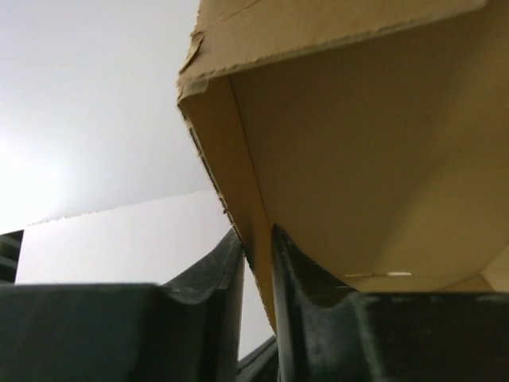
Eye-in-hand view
(1) Which side would I find the paper box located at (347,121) on relative to my fingers, left or right?
1: right
2: left
Solution: 1
(2) how far forward must the claw go to be level with the paper box
1: 6.0cm
2: 3.7cm
3: 2.3cm
Solution: 2
